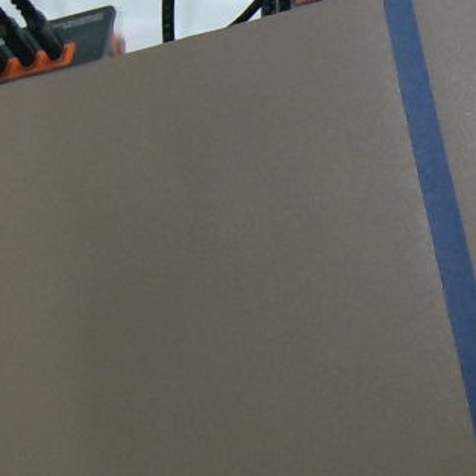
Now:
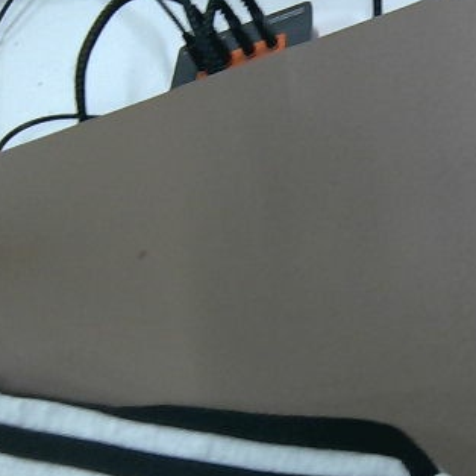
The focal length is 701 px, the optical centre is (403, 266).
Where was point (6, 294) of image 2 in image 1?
out of view
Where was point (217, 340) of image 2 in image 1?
out of view
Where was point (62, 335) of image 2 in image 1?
out of view
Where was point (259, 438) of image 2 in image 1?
out of view
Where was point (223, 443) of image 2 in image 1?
out of view
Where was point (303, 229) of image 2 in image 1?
out of view
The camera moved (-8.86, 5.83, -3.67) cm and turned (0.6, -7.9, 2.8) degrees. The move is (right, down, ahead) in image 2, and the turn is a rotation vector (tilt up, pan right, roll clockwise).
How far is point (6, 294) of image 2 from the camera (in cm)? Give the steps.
In image 1: out of view, so can't triangulate
Depth: about 31.2 cm
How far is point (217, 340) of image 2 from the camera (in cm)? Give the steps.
In image 1: out of view, so can't triangulate
Depth: about 27.6 cm
